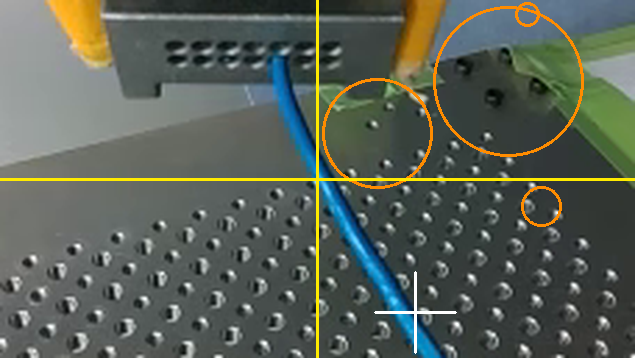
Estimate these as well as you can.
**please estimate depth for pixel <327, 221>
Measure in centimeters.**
40.0 cm.

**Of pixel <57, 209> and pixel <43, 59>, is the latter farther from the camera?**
Yes.

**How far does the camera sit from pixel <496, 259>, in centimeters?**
39.1 cm.

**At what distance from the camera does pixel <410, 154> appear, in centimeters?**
43.9 cm.

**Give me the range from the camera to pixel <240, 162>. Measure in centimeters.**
42.7 cm.

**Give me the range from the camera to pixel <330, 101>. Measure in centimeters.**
46.7 cm.

